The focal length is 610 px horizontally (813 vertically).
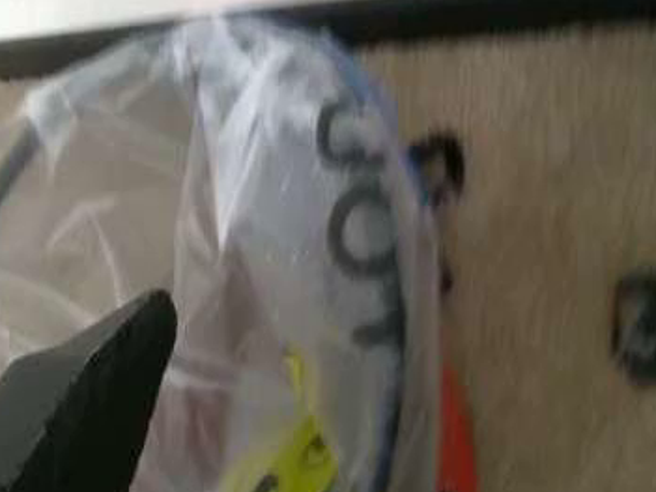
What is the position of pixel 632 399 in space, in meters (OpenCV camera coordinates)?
(0.205, 0.077, 0.390)

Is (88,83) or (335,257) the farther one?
(88,83)

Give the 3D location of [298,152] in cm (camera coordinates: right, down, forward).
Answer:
(-1.0, -2.5, 22.3)

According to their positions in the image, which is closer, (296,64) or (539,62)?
(296,64)

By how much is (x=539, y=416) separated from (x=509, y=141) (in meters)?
0.169

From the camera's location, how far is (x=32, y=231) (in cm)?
27.4

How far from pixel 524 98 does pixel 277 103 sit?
31.7cm

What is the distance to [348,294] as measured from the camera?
0.662 feet

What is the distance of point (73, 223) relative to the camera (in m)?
0.273

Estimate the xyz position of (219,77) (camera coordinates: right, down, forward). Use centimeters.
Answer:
(-4.3, -5.0, 25.1)

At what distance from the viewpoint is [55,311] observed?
0.270 metres

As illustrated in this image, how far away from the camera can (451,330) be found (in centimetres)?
45.8

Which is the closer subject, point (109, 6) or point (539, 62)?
point (539, 62)

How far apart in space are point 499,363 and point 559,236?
3.36 inches

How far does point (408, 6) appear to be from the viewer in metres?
0.508

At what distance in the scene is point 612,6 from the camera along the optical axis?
1.472ft

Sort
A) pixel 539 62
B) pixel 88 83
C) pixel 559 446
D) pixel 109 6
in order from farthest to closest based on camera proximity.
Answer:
1. pixel 109 6
2. pixel 539 62
3. pixel 559 446
4. pixel 88 83

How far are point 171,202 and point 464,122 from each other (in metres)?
0.307

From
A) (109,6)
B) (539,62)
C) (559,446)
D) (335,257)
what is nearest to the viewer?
(335,257)

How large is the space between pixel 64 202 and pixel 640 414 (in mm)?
356

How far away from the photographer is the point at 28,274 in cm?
27.4

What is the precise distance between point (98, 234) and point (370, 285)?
136 mm

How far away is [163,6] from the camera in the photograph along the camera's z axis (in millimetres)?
599
